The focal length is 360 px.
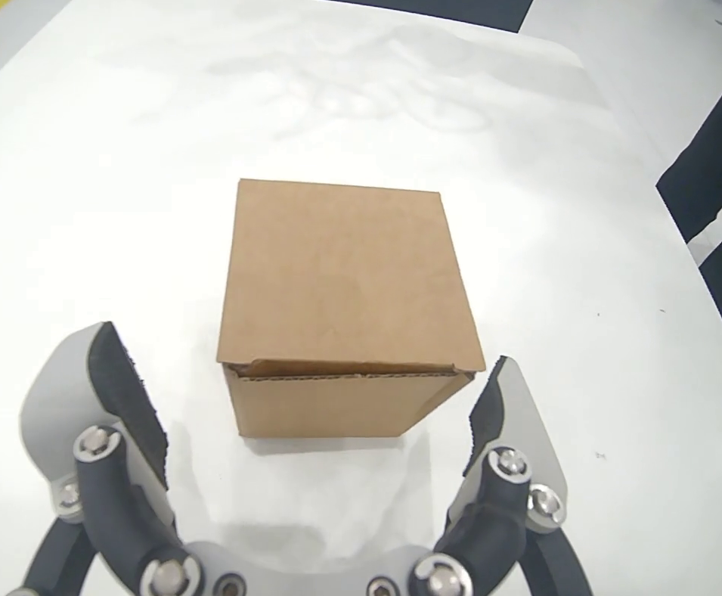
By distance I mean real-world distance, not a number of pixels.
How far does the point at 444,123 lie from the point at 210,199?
0.702 ft

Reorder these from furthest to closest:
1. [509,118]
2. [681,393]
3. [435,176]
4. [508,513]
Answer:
1. [509,118]
2. [435,176]
3. [681,393]
4. [508,513]

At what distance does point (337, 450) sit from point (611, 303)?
0.673 feet

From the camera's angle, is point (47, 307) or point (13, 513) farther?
point (47, 307)

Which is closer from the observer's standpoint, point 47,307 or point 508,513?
point 508,513

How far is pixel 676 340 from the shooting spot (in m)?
0.247

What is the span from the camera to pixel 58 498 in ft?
0.215

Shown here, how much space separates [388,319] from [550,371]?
14.4cm

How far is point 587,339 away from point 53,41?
0.524 meters

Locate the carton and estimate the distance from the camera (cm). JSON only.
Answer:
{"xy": [342, 305], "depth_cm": 11.2}

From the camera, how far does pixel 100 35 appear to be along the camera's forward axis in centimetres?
33.9

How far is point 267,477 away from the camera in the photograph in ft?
0.496

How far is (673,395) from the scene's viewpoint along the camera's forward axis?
0.722ft

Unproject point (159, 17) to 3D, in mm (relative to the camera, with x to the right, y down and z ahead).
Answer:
(-213, -302, 375)

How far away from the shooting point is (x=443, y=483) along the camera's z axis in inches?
6.55

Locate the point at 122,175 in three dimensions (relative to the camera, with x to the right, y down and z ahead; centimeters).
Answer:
(-16.7, -8.8, 24.0)

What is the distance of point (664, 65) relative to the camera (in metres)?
2.681

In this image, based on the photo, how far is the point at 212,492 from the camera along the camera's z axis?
0.468 ft
